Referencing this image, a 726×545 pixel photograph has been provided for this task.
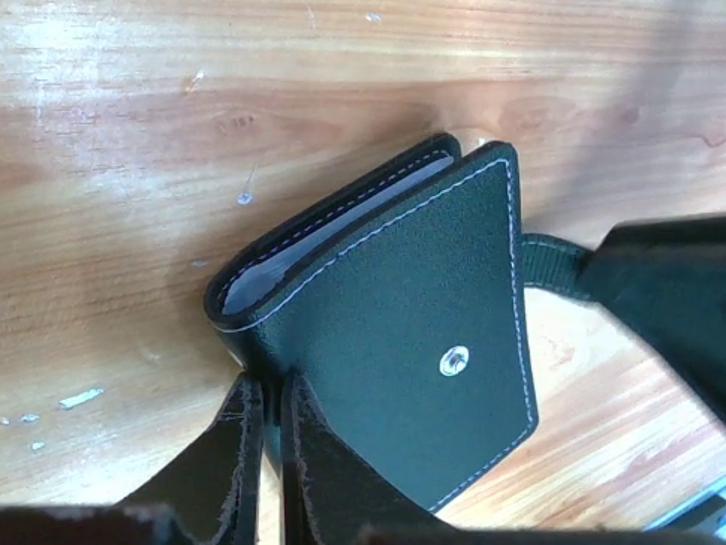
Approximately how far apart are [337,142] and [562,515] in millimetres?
256

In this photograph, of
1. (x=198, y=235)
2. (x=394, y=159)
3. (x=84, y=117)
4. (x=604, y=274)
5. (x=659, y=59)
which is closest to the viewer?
(x=84, y=117)

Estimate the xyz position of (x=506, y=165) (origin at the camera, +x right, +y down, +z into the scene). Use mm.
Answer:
(31, -23, 148)

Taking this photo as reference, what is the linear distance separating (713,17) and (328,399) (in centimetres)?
16.9

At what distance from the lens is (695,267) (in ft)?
0.539

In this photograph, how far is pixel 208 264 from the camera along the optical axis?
0.134 metres

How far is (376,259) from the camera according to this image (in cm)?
13.7

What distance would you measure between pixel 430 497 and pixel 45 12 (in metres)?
0.156

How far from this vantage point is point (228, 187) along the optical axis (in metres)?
0.130

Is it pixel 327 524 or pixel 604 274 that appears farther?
pixel 604 274

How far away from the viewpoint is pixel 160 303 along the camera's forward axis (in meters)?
0.130

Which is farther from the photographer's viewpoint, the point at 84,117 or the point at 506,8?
the point at 506,8

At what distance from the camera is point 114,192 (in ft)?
0.375

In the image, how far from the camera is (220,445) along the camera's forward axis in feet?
0.312

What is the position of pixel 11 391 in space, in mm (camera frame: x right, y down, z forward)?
(-68, 23, 116)

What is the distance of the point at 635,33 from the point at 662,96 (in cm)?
3.0

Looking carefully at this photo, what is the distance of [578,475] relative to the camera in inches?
12.42

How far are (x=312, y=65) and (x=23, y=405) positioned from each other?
8.9 cm

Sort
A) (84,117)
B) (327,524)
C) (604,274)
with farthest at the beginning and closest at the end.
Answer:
(604,274) > (84,117) > (327,524)

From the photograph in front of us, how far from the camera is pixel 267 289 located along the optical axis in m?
0.131

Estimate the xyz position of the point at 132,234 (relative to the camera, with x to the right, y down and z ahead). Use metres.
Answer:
(-0.044, -0.007, 0.120)

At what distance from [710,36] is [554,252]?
0.093 metres

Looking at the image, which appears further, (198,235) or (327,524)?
(198,235)
